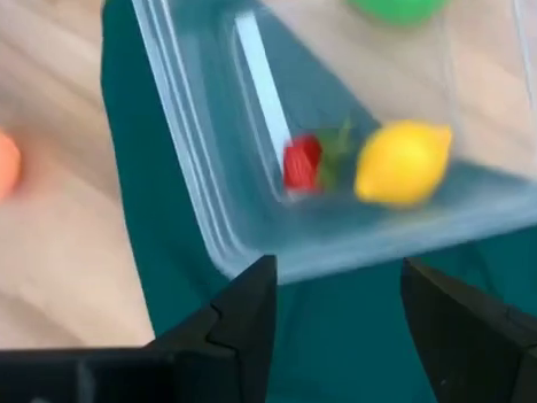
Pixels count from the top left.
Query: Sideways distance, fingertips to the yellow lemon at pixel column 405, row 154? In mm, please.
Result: Estimate: 42mm to the right.
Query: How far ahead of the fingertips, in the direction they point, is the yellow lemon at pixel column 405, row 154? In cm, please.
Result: I'd say 8.7cm.
